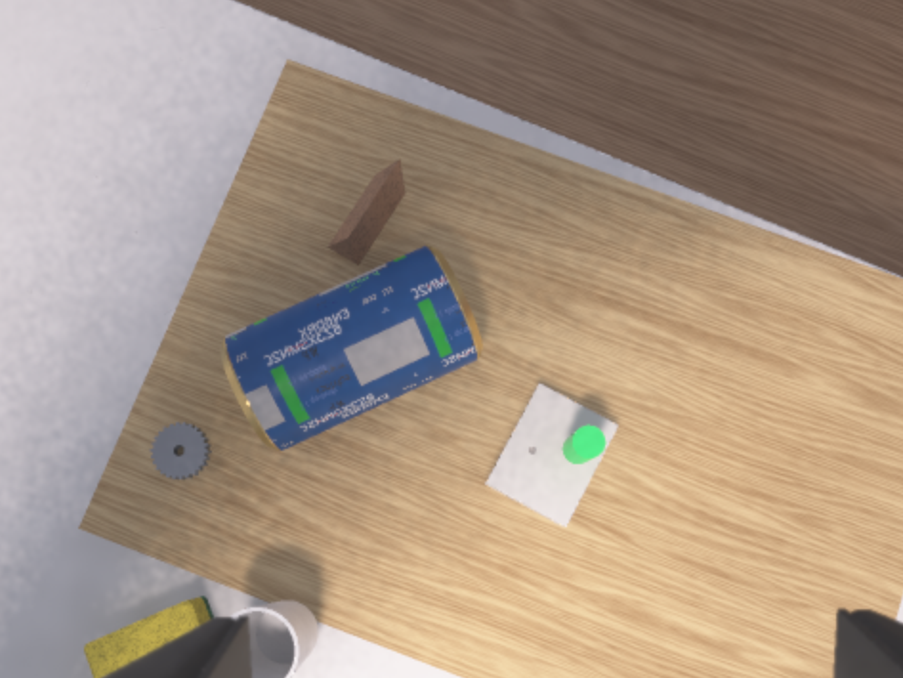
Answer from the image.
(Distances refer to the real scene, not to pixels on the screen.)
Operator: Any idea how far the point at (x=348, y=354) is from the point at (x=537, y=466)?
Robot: about 121 mm
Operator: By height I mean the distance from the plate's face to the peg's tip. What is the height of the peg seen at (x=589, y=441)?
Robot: about 39 mm
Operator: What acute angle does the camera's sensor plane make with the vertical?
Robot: about 77°
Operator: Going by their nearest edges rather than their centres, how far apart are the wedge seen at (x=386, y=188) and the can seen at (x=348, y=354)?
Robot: about 18 mm
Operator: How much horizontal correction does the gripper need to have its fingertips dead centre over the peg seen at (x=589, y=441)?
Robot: about 80 mm
